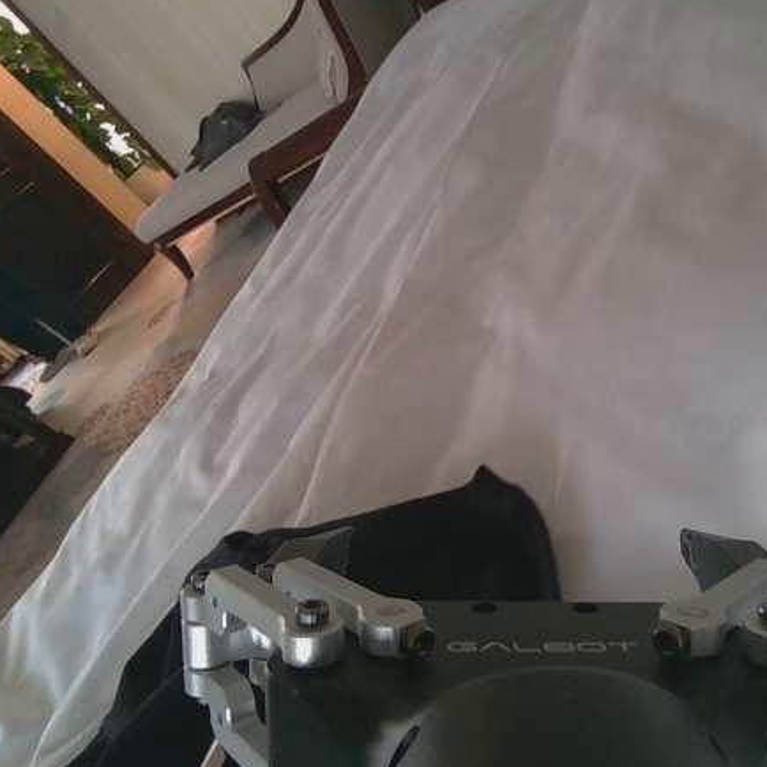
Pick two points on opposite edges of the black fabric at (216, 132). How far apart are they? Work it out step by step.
Actual span ≈ 39.7 cm
Endpoints: (192, 152), (251, 105)
Span in the image = √((251 - 192)² + (152 - 105)²) = 75 px
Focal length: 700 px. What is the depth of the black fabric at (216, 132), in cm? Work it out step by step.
Depth = focal length × actual span / span in the image = 700 × 39.7 / 75 = 370.5 cm
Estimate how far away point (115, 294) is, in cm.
448.1
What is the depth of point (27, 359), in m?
4.347
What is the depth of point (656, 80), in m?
0.549
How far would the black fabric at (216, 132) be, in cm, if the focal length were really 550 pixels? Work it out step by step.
Depth = focal length × actual span / span in the image = 550 × 39.7 / 75 = 291.1 cm
